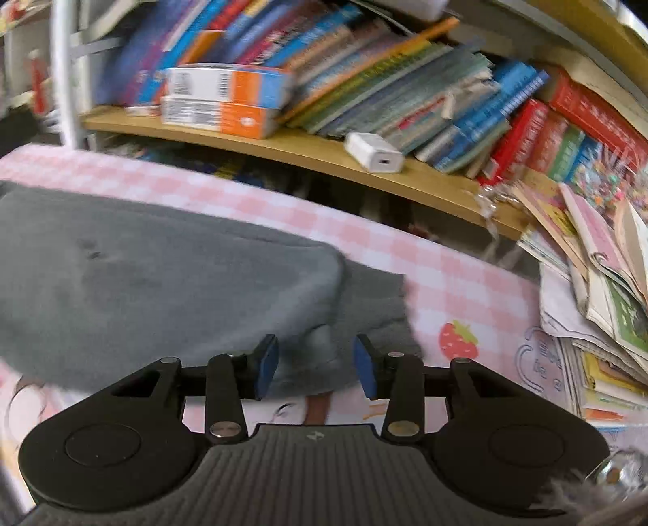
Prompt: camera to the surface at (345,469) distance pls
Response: Maybe 1.8 inches.

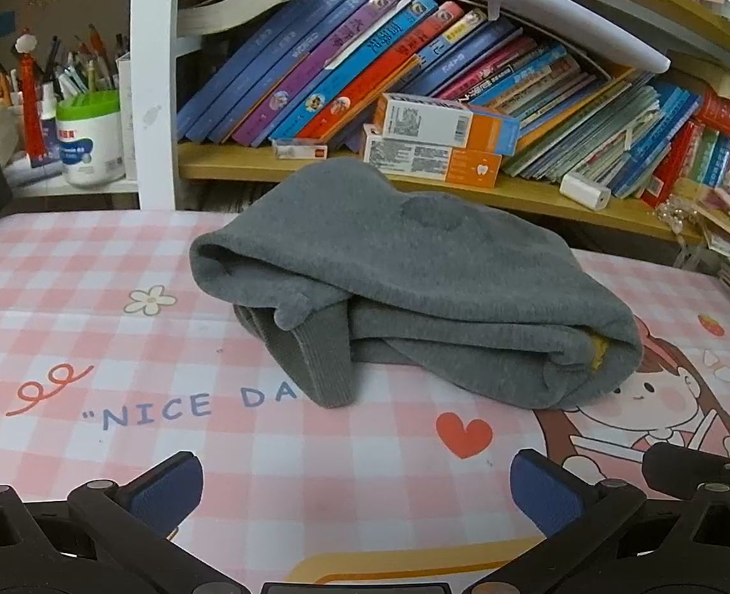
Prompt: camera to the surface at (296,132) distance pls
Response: Maybe 19.4 inches.

